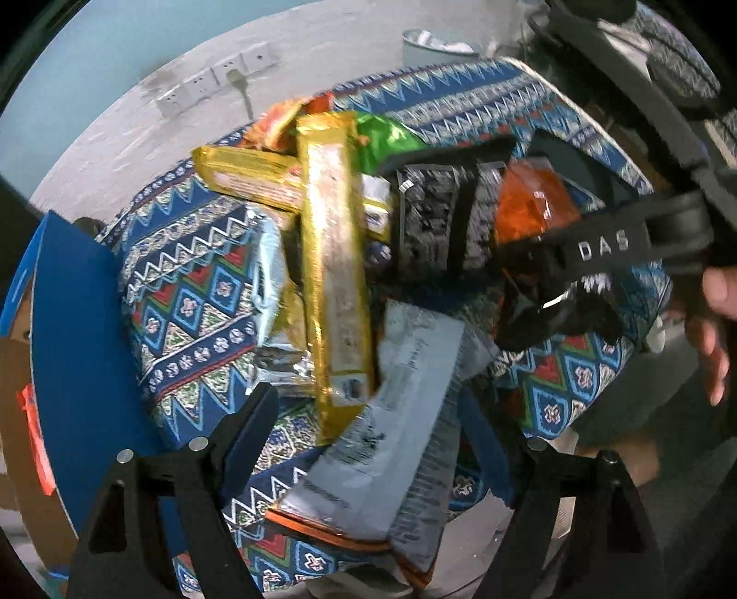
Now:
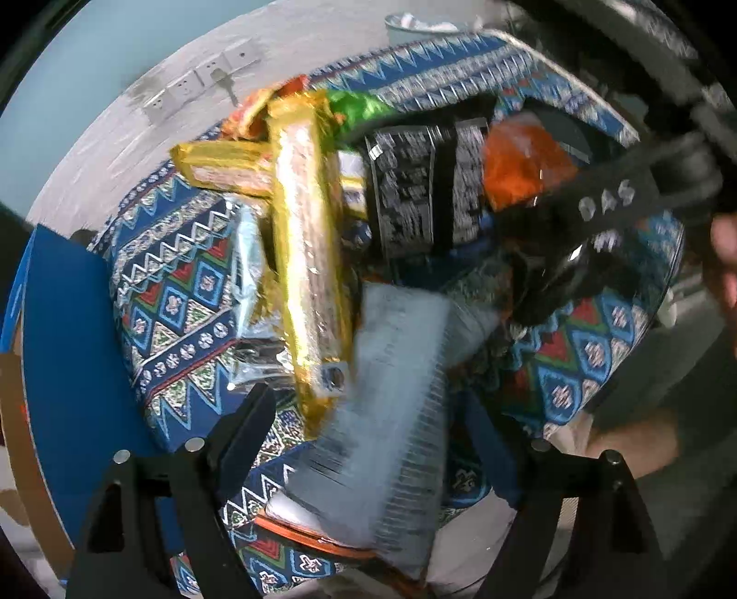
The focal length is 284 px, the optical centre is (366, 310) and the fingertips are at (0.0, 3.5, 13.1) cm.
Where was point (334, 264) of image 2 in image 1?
[358, 284]
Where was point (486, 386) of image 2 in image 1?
[487, 401]
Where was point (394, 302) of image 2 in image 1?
[418, 320]
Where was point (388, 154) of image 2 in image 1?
[417, 188]
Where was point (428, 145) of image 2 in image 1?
[452, 183]
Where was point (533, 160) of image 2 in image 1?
[540, 200]
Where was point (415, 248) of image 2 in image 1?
[429, 273]
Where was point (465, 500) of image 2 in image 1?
[463, 503]
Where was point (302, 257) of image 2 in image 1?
[329, 275]
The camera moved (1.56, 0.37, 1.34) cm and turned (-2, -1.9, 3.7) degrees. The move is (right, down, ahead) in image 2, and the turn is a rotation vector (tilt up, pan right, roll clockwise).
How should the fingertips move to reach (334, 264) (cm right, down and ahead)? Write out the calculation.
Match in image 1: (358, 284)
Lens distortion: small
Without the rotation = (358, 284) rotated by (2, 1.9, -3.7) degrees = (365, 274)
Disparity in x = 365 - 334 = 31 px
Pixels from centre = 365 - 366 = -1 px
Depth = (focal length · move right - pixels from centre · move ahead) / disparity = (284 · 1.56 - (-1) · 1.34) / 31 = (443.04 - (-1.34)) / 31 = 444.38 / 31 = 14.3 cm
Right of the camera = (x - centre x) · depth / focal length = (334 - 366) · 14.3 / 284 = -1.6 cm
Down from the camera = (y - centre y) · depth / focal length = (264 - 310) · 14.3 / 284 = -2.3 cm
Offset = (right, down, depth) - fingertips = (-1.6, -2.3, 14.3) - (0.0, 3.5, 13.1) = (-1.6, -5.8, 1.2) cm
Between the fingers? no
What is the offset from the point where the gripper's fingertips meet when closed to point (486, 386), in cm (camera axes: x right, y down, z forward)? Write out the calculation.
Match in image 1: (487, 401)
Lens distortion: too large to triangulate
Depth by eye ≈ 14.6 cm
Right of the camera ≈ 6.8 cm
Down from the camera ≈ 4.3 cm
Offset = (right, down, depth) - fingertips = (6.8, 4.3, 14.6) - (0.0, 3.5, 13.1) = (6.8, 0.8, 1.5) cm
Between the fingers? no
